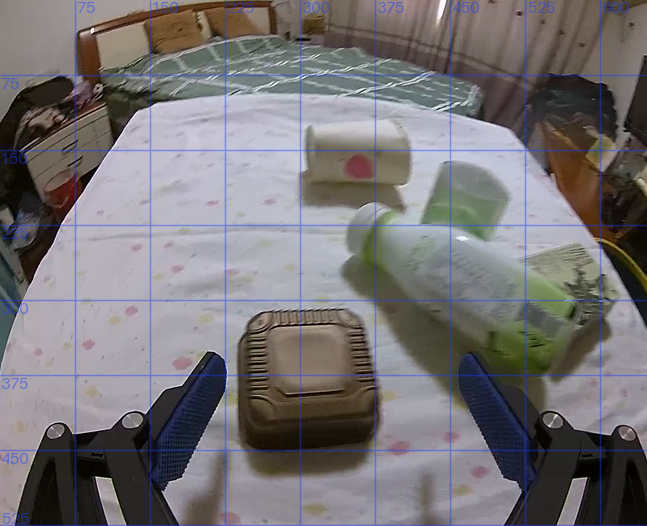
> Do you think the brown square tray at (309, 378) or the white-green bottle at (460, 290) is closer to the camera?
brown square tray
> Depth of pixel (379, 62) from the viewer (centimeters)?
181.0
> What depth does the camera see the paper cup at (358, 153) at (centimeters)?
24.8
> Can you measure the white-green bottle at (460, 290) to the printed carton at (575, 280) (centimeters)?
13.2
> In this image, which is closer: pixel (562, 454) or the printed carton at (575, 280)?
pixel (562, 454)
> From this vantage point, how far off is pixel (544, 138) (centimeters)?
128.3
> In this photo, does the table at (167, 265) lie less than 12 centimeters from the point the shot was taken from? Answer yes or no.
No
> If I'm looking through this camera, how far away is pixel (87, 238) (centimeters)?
20.9
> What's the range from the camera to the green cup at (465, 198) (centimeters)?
17.4
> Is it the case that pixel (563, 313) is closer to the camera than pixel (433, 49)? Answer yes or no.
Yes
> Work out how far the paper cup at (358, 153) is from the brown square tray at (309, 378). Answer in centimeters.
19.2
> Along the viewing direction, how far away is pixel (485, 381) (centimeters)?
8.5
